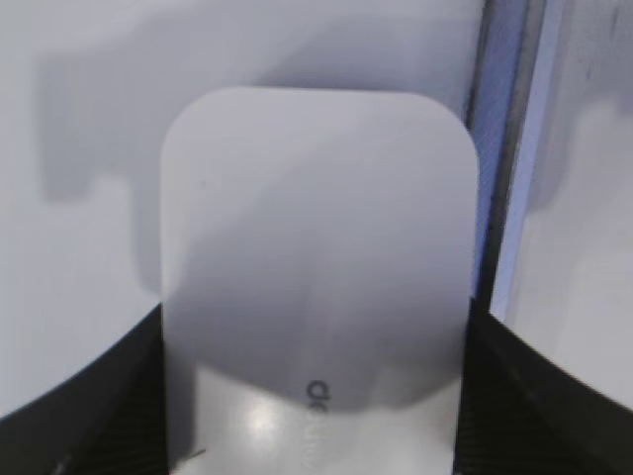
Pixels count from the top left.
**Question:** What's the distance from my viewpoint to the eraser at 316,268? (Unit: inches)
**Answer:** About 3.8 in.

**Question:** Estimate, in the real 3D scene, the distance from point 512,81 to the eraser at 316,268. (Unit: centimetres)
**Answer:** About 7.1 cm.

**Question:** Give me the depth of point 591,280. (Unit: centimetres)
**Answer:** About 14.9 cm.

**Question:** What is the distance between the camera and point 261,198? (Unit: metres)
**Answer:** About 0.094 m.

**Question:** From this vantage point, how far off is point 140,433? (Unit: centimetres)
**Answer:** About 8.2 cm.

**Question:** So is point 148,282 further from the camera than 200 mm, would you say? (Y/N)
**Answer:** N.

